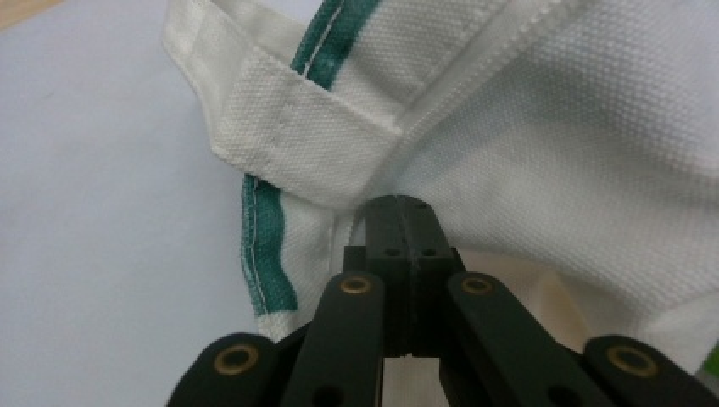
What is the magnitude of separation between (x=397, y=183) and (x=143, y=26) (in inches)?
7.26

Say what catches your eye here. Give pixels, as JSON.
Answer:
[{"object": "bag", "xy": [545, 128]}]

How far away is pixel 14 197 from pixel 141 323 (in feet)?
0.30

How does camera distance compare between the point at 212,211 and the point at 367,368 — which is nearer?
the point at 367,368

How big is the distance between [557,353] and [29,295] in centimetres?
20.4

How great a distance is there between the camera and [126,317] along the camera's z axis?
0.16 meters

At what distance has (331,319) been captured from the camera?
2.48 inches

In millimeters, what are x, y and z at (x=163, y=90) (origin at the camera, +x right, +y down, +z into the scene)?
(-102, -59, 190)

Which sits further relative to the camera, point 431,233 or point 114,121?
point 114,121

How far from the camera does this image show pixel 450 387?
7.5 centimetres

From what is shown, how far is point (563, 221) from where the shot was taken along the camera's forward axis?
0.09 m

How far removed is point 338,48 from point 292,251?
0.192 ft

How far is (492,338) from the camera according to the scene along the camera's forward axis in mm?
58

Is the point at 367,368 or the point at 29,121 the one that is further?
the point at 29,121

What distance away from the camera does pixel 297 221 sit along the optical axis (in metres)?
0.11

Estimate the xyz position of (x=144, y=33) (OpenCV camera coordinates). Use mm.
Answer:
(-119, -94, 202)

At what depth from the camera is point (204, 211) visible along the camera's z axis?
6.69 inches

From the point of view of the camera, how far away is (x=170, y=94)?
0.19 meters
